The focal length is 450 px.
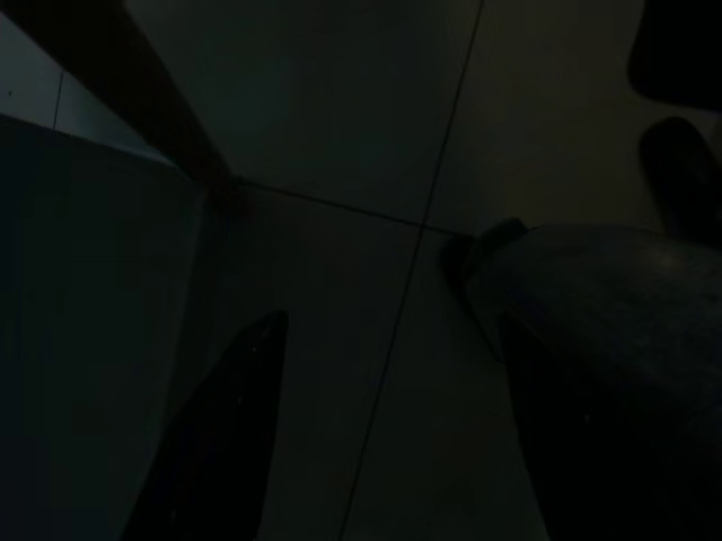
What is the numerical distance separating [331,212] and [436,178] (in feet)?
0.495

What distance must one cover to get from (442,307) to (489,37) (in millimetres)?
365

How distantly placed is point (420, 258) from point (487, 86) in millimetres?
247

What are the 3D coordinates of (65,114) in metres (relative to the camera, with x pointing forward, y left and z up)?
(0.648, 0.433, 0.230)

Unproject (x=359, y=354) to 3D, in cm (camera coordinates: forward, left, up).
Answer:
(64.2, 0.3, -11.9)

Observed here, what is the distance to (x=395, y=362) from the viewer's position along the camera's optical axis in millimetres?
638

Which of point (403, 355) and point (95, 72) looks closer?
point (95, 72)

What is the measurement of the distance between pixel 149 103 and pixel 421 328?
44.8 centimetres

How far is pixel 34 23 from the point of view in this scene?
7.64 inches

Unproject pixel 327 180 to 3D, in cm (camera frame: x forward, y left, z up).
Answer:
(62.1, 4.7, 12.5)

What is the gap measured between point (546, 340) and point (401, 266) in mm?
537

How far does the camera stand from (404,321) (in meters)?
0.632

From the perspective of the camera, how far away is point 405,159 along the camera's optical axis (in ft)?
2.002

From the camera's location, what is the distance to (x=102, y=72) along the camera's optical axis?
0.244m

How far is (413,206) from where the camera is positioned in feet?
2.020

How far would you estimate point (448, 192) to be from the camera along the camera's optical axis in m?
0.610

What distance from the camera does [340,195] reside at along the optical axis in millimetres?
622

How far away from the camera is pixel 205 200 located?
550mm

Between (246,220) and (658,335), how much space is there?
58.5 centimetres

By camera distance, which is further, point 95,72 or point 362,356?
point 362,356
